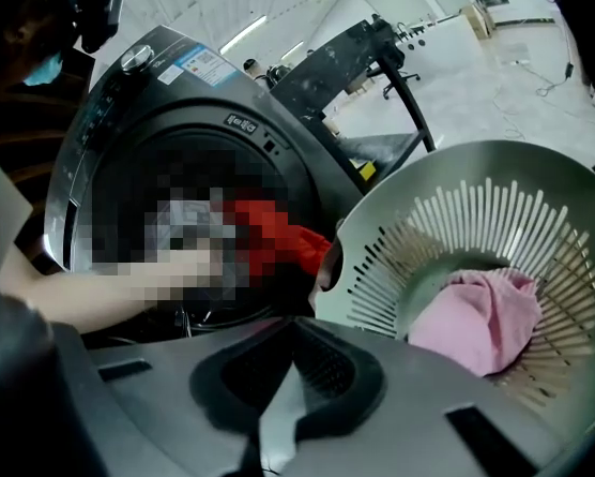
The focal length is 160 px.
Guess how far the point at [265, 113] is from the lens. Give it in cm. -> That's 25.0 centimeters.
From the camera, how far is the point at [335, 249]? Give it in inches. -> The depth is 10.0 inches.
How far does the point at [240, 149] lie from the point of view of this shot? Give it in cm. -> Roughly 26.6 centimeters.
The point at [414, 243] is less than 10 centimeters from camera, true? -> No.
